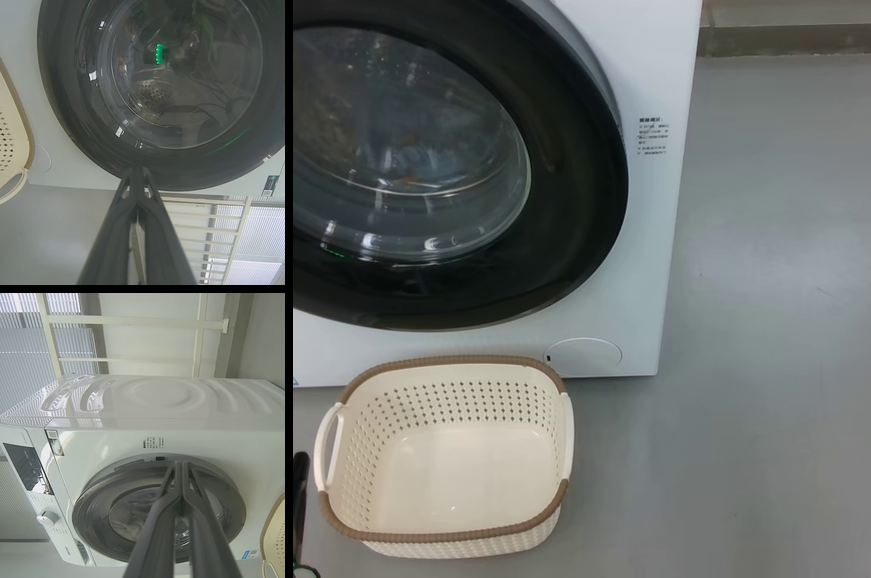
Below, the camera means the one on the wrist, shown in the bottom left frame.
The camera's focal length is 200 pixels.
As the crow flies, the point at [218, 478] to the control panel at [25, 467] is 44cm.
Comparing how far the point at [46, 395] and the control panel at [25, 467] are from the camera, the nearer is the control panel at [25, 467].
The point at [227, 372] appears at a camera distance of 99cm.
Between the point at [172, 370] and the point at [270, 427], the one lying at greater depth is the point at [172, 370].
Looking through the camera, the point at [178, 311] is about 98cm away.
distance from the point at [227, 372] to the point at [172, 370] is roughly 31cm
